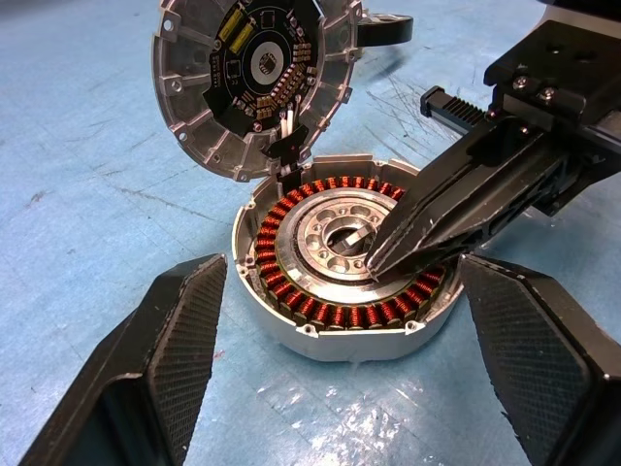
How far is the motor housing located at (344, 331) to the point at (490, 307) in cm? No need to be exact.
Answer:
5 cm
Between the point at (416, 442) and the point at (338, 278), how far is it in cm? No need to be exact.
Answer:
6 cm
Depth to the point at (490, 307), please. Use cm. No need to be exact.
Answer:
9 cm
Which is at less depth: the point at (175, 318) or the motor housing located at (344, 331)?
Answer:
the point at (175, 318)
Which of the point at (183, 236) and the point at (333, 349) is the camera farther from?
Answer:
the point at (183, 236)
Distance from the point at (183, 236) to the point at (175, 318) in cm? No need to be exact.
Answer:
12 cm
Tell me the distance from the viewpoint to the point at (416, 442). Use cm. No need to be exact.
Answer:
13 cm
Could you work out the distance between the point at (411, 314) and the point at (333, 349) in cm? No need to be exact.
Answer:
3 cm
